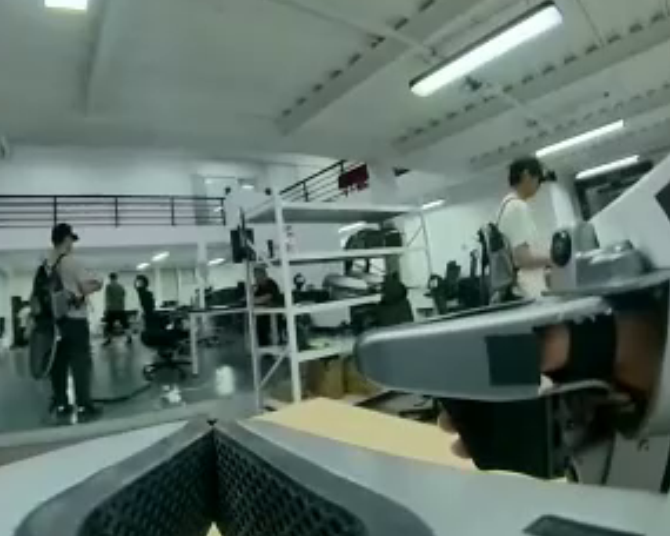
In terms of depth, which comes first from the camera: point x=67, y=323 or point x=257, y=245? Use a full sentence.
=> Of point x=67, y=323 and point x=257, y=245, nearest the camera position is point x=67, y=323.
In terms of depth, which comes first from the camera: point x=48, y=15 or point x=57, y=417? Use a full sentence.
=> Of point x=48, y=15 and point x=57, y=417, nearest the camera position is point x=48, y=15.
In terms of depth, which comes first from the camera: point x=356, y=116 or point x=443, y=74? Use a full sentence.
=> Of point x=356, y=116 and point x=443, y=74, nearest the camera position is point x=443, y=74.
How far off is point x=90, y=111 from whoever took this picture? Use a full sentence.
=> Judging by eye, point x=90, y=111 is 2.14 m from the camera.
